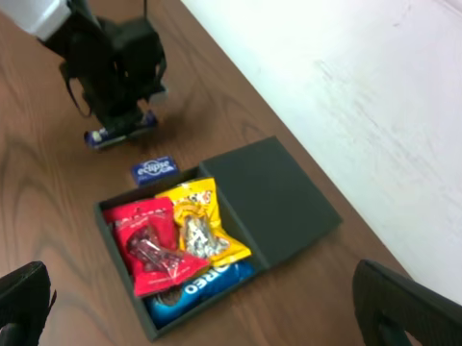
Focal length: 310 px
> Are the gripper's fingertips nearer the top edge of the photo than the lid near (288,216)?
no
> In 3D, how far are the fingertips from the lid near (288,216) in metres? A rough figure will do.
0.44 m
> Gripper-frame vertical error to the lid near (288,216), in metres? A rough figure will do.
0.21 m down
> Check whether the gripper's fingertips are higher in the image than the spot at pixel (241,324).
yes
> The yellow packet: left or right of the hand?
right
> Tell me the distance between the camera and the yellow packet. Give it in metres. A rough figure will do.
0.47 m
